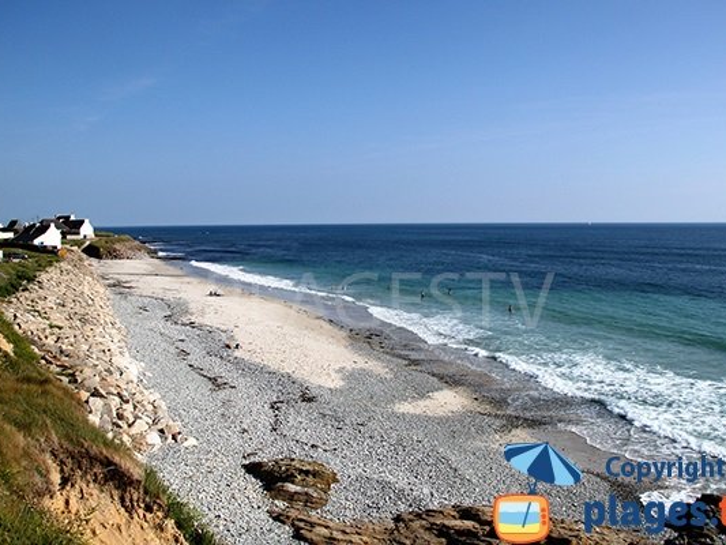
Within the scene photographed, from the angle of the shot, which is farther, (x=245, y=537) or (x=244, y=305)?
(x=244, y=305)

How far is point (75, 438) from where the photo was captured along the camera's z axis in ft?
31.2

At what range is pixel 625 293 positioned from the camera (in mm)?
49378

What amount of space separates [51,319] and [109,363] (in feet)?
19.9

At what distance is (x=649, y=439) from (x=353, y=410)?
9775 mm

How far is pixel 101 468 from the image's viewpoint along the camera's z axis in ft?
30.1

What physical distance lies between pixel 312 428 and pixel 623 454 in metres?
9.59

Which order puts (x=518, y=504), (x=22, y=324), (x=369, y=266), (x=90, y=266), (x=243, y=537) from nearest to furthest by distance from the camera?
1. (x=243, y=537)
2. (x=518, y=504)
3. (x=22, y=324)
4. (x=90, y=266)
5. (x=369, y=266)

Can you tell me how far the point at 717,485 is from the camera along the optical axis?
15076mm

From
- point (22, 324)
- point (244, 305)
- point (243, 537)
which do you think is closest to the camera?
point (243, 537)

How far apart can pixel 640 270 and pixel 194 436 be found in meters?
66.9

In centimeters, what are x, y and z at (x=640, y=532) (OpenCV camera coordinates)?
(629, 588, 1265)

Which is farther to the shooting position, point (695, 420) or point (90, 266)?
point (90, 266)

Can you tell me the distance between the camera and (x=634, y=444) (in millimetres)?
17786

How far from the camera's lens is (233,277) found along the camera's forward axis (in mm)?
63840

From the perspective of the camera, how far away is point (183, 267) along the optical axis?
7414 cm

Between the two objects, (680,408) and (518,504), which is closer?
(518,504)

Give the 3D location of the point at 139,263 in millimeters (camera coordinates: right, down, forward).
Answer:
(-29916, -1170, 72793)

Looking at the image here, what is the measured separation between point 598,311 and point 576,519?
3084 centimetres

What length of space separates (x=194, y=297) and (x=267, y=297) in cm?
623

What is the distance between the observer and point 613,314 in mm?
39749

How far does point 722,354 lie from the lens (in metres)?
28.5

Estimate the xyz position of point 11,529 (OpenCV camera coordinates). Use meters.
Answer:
(-4.17, 3.05, 6.41)
